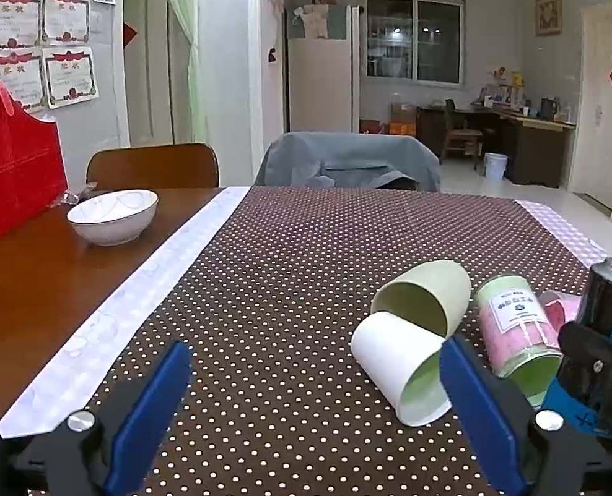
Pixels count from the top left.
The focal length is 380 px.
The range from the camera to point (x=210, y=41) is 2110 millimeters.
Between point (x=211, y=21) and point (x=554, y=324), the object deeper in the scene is point (x=211, y=21).
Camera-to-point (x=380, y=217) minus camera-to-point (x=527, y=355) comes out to 425 millimeters.
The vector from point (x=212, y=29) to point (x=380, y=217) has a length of 2063 millimeters.
